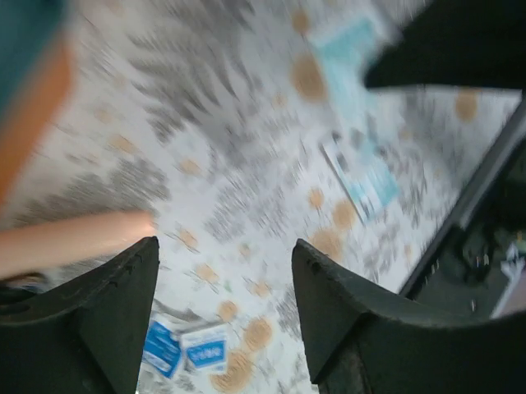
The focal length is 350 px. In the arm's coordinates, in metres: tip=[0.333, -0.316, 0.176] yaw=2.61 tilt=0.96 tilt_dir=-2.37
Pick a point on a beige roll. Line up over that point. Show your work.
Beige roll: at (4, 254)
Where the gripper would land: (157, 229)
Error right in the picture ≈ -0.106 m
Error up in the picture ≈ -0.015 m
Picture right, in the arm's axes = (cos(yaw), sin(yaw)) = (cos(2.61), sin(2.61)) = (-0.862, 0.507)
Picture up, in the arm's axes = (-sin(yaw), cos(yaw)) = (-0.507, -0.862)
Move = error right × picture right + error up × picture up = -0.106 × (-0.862, 0.507) + (-0.015) × (-0.507, -0.862) = (0.099, -0.041) m
Goal = tip + move = (0.333, -0.316) + (0.099, -0.041) = (0.432, -0.357) m
Distance to move = √(0.099² + (-0.041)²) = 0.107 m
Lined up already (within 0.02 m)? 0.107 ≥ 0.02, so no
